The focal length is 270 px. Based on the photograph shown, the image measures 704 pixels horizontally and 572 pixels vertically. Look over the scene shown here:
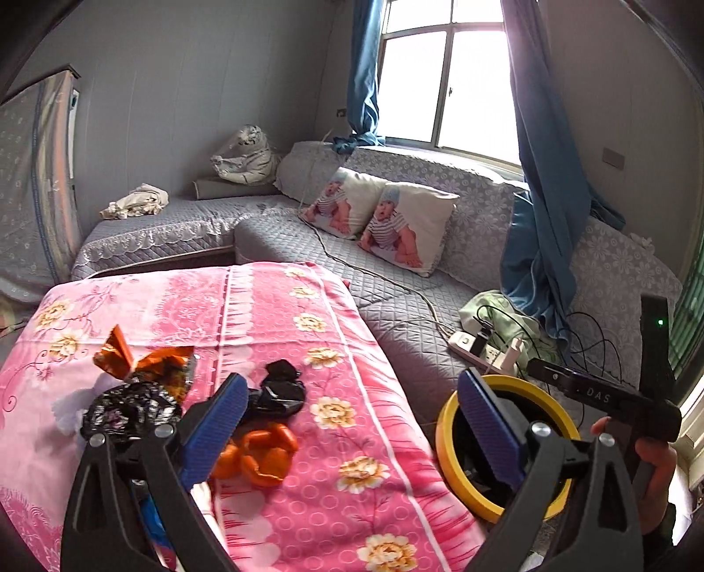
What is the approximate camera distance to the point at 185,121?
4.971ft

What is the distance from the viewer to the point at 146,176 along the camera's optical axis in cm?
153.6

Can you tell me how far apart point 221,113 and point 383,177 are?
1.577 metres

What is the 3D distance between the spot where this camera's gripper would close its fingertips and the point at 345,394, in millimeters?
201

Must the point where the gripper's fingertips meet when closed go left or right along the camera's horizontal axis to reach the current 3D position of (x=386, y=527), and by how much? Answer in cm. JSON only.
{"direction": "right", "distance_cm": 3.1}

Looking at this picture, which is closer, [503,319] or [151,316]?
[151,316]

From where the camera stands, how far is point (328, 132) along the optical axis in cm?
209.9

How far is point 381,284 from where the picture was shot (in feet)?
2.966

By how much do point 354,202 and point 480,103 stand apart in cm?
113.1

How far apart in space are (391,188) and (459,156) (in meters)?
0.724

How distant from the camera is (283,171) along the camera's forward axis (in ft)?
6.698

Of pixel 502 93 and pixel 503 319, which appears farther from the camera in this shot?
pixel 502 93

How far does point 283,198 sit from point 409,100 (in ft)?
4.130

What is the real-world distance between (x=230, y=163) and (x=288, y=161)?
493mm

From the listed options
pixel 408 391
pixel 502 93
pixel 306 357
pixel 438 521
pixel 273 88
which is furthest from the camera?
pixel 273 88

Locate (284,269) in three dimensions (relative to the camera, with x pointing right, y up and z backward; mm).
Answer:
(-142, 64, -559)

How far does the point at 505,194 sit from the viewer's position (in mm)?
954

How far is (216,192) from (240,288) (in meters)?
1.747

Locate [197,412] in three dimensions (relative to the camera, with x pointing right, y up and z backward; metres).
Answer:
(-0.055, -0.040, -0.078)

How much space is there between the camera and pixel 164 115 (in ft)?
4.513

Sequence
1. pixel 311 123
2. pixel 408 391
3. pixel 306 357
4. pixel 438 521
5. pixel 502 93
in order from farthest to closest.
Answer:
pixel 311 123 > pixel 502 93 > pixel 408 391 > pixel 306 357 > pixel 438 521

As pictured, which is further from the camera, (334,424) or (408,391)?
(408,391)

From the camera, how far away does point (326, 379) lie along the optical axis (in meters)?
0.328

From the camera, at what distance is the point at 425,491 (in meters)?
0.217

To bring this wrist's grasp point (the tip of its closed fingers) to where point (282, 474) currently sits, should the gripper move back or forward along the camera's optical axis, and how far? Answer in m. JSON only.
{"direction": "forward", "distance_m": 0.069}

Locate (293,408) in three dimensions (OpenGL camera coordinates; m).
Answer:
(-0.059, -0.110, -0.252)

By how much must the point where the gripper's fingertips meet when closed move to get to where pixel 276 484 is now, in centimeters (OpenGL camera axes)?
(-6.6, -12.7, -6.0)
